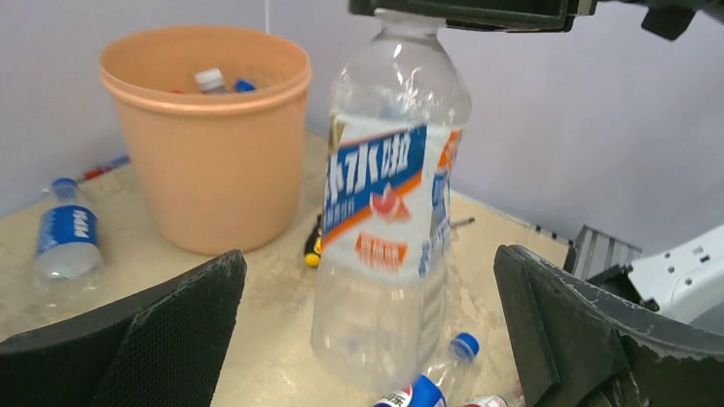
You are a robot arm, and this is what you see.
<question>From the camera, how far is the white-capped bottle at (400,98)? Tell me briefly.</question>
<answer>I'd estimate 16.7 cm.</answer>
<question>How big is the sideways gap from the hand to the white-capped bottle at (400,98), and which way? Tell me briefly.</question>
<answer>Approximately 0.8 cm right.</answer>
